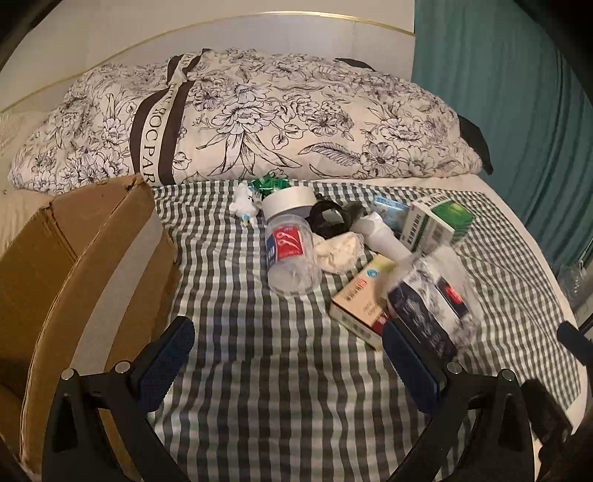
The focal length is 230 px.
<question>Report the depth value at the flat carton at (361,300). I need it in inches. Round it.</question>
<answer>Looks like 9 in.</answer>
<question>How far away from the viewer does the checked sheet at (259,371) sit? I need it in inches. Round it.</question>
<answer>Close to 8 in.</answer>
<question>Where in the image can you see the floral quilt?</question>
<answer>(259,114)</answer>
